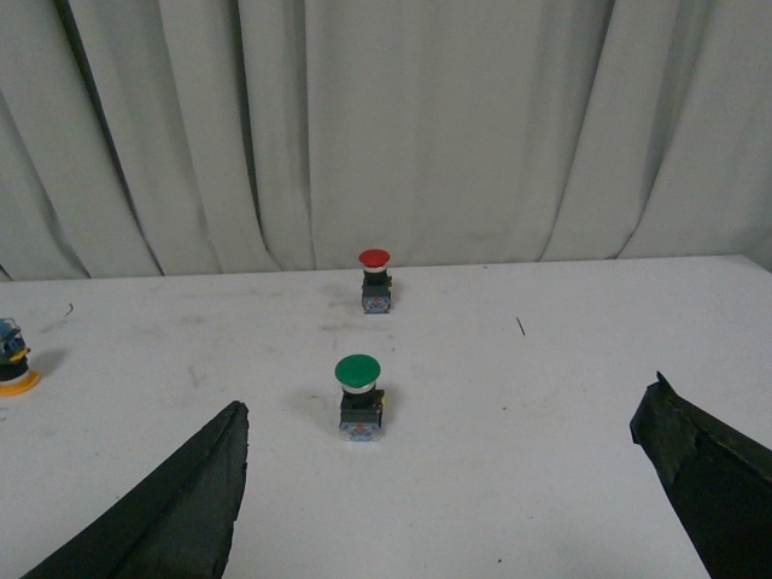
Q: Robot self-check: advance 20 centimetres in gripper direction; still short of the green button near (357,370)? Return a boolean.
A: True
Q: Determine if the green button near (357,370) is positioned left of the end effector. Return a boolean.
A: True
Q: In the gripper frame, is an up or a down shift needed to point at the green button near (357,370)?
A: Down
